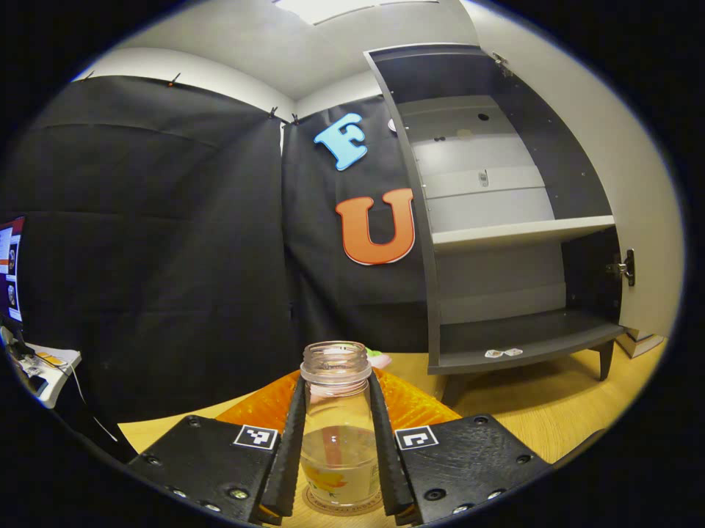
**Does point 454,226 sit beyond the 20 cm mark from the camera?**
Yes.

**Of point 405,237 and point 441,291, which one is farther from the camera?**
Point 405,237.

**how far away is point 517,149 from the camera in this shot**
About 45.4 cm.

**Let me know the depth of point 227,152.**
About 76.7 cm.

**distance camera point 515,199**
About 46.5 cm.

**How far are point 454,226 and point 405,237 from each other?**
About 23.2 cm.

